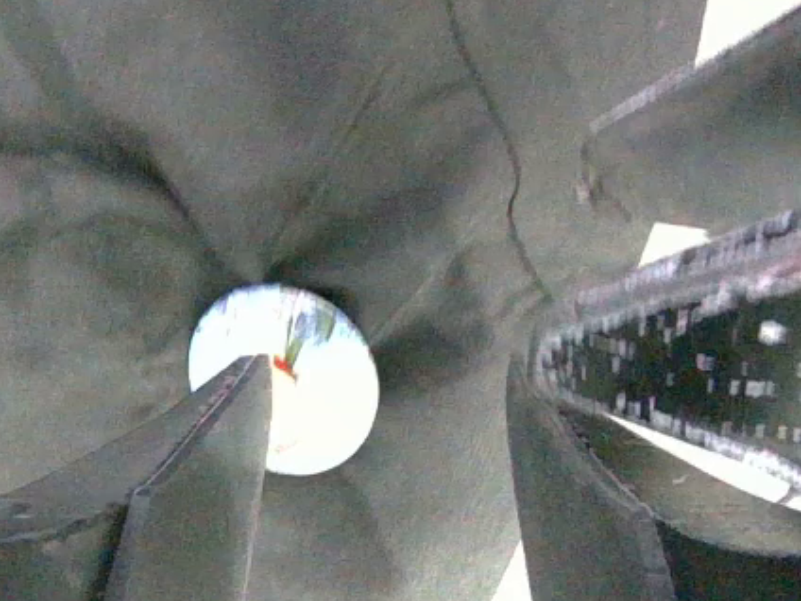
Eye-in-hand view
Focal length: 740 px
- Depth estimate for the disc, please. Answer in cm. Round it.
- Its depth is about 17 centimeters.
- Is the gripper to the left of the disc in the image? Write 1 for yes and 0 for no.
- 0
